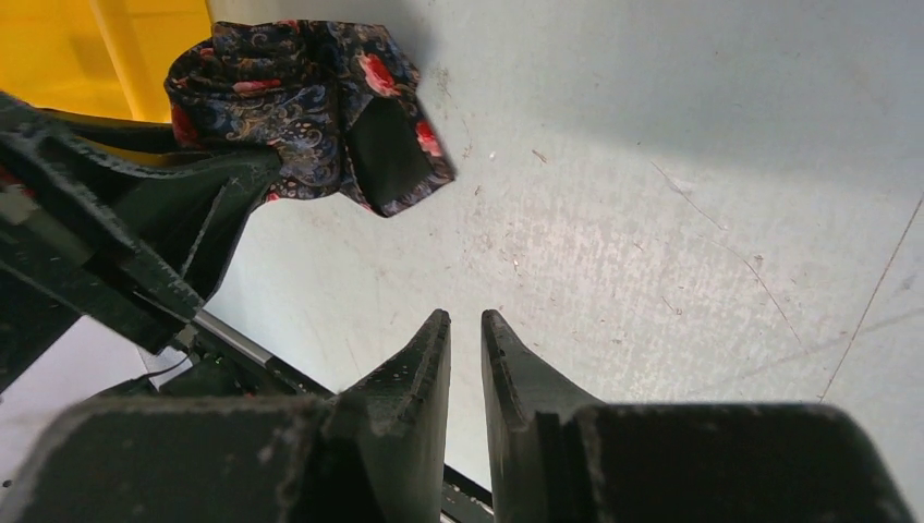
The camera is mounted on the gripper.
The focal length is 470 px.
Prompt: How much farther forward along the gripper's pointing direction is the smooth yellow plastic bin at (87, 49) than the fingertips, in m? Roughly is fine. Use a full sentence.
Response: Projected onto the approach axis, the distance from the fingertips to the smooth yellow plastic bin at (87, 49) comes to 0.29 metres.

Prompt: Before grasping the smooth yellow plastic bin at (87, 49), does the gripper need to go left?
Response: Yes

